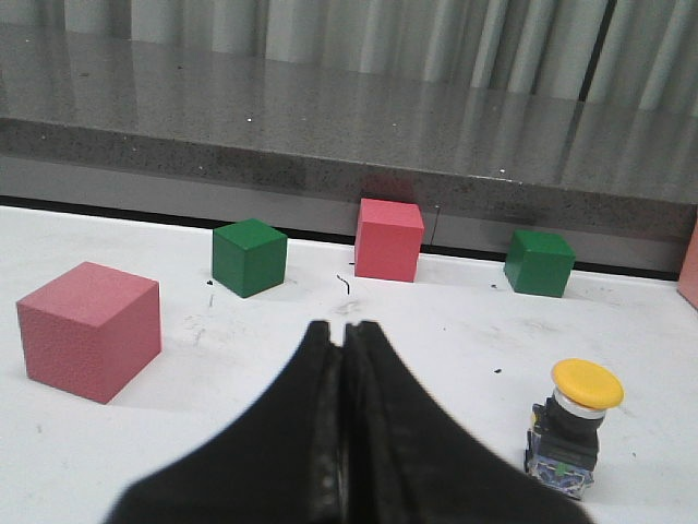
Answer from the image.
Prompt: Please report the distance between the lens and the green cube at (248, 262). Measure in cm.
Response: 45.0cm

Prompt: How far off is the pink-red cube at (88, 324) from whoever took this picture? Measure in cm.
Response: 31.3cm

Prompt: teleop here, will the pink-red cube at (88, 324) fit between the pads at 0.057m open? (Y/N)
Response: N

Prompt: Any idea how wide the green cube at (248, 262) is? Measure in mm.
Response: 63mm

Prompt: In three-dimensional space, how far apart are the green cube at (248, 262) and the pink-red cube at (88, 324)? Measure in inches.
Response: 6.1in

